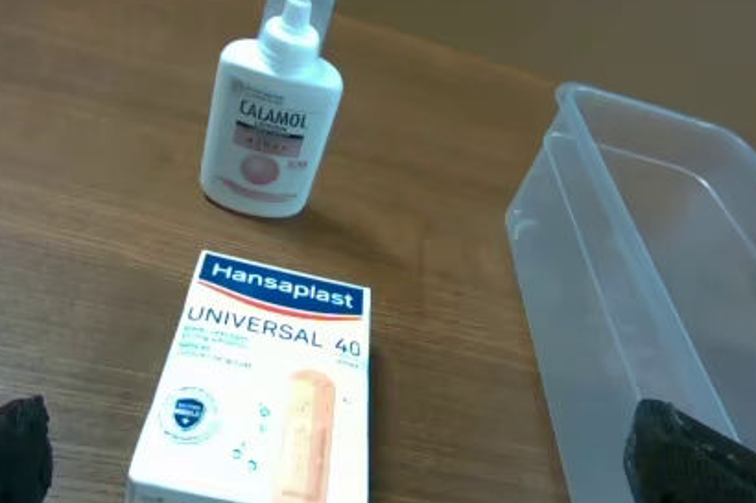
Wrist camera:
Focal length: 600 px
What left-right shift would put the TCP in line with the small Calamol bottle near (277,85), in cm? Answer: 3 cm left.
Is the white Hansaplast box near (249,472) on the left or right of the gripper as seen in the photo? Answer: Left.
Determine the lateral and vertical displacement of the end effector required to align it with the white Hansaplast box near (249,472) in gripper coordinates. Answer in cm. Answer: 3 cm left, 9 cm down.
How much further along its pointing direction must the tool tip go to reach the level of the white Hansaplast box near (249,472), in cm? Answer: 7 cm.
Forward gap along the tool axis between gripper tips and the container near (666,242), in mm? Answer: 280 mm.
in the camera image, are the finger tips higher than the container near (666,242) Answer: No.
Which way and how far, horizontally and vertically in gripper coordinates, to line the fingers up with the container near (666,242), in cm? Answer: 22 cm right, 12 cm down.
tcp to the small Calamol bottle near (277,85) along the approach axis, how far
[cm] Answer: 21 cm.
